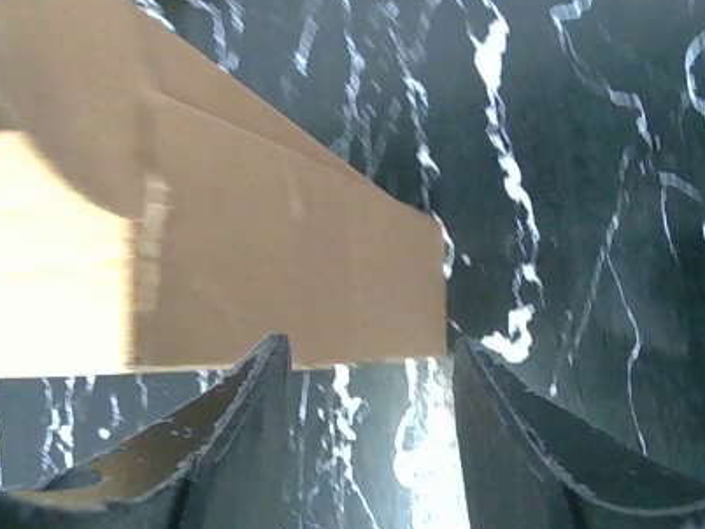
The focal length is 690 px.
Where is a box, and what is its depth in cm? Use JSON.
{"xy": [58, 162], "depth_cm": 12.4}
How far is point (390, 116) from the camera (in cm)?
32.4
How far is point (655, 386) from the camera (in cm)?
26.2
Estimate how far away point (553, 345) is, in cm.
28.1
